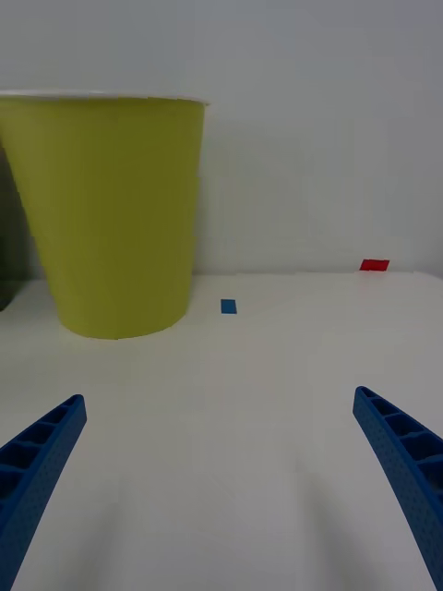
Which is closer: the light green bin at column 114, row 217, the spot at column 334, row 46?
light green bin at column 114, row 217
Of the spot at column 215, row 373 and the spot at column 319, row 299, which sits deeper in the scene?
spot at column 319, row 299
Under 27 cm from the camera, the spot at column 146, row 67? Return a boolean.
false
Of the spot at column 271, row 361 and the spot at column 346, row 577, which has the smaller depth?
spot at column 346, row 577
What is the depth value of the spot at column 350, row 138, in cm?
47.3
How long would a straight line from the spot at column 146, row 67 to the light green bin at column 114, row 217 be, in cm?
22.1
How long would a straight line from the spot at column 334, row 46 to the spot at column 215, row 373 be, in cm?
40.2
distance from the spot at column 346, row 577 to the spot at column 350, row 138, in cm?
46.8
